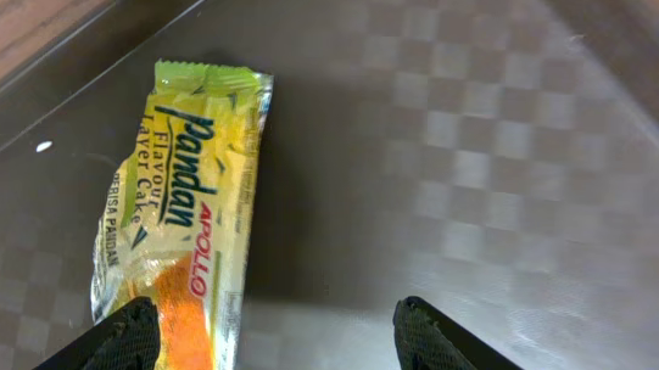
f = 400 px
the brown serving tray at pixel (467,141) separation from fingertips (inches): 4
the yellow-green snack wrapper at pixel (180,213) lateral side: left
